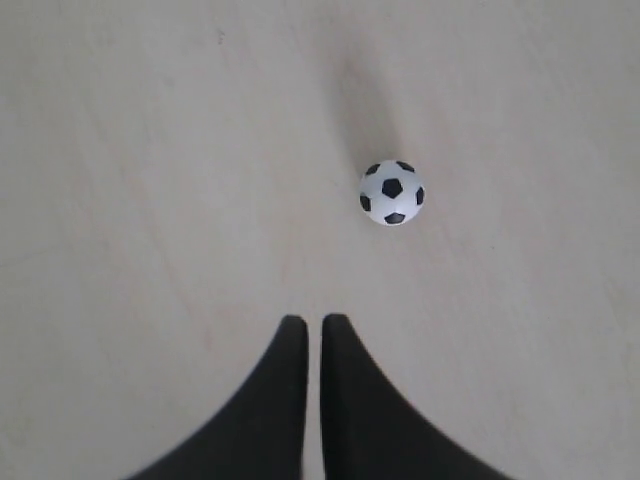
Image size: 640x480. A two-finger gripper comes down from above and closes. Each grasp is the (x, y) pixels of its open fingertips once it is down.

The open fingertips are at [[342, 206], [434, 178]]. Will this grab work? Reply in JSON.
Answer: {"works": true}

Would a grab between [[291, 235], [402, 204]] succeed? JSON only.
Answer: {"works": false, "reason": "finger_hits_object"}

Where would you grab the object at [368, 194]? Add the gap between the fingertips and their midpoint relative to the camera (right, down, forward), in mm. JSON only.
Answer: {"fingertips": [[364, 149], [414, 237]], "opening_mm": 57, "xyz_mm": [40, -14, 276]}

